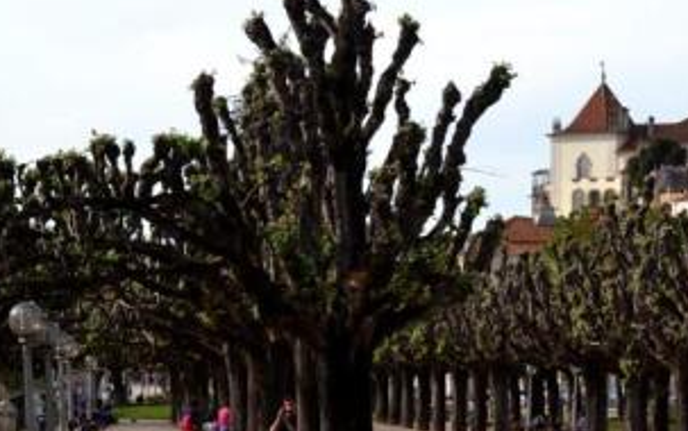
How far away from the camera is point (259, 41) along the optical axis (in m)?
27.9

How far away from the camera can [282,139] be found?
116 feet

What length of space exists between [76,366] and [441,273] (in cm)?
5457

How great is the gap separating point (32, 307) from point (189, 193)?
272 inches

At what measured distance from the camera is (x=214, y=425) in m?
58.9

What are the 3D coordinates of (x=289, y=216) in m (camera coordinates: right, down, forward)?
(-0.70, 0.02, 29.38)

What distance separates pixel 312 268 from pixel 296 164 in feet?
27.3

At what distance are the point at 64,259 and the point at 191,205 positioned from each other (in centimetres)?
750

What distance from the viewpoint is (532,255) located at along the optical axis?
72190mm

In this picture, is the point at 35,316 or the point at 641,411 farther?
the point at 641,411

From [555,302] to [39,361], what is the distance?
52.0ft

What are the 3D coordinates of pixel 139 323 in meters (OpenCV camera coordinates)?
(-4.83, 2.55, 54.15)

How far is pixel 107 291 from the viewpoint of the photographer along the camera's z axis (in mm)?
47205

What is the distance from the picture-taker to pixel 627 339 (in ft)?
178

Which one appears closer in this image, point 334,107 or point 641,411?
point 334,107

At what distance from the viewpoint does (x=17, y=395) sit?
78.8 m

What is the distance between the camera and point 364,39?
2686cm

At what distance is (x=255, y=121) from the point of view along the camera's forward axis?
38104mm

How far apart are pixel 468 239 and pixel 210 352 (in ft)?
87.0

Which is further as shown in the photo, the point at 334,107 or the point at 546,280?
the point at 546,280

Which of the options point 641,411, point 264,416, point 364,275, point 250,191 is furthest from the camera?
point 641,411

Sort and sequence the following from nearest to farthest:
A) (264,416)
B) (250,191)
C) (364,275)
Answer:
(364,275) → (250,191) → (264,416)

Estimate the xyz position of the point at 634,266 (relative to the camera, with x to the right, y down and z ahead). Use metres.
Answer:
(6.95, 1.22, 54.30)
